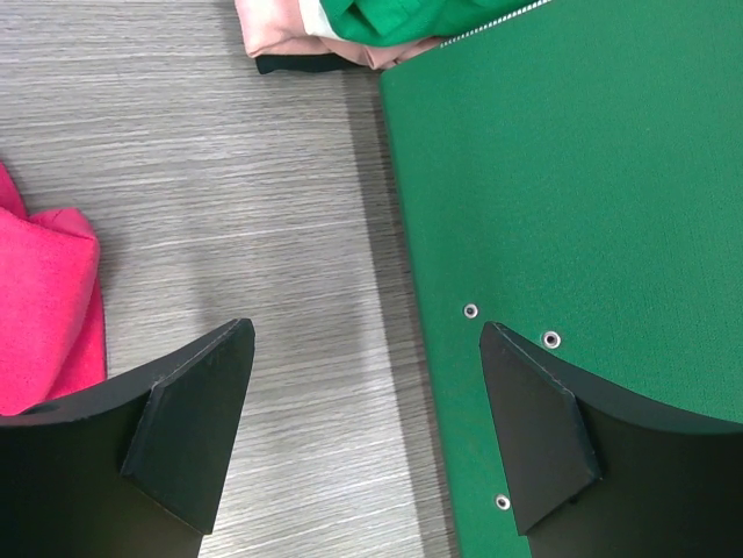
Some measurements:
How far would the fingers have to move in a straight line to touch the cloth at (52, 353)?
About 13.4 cm.
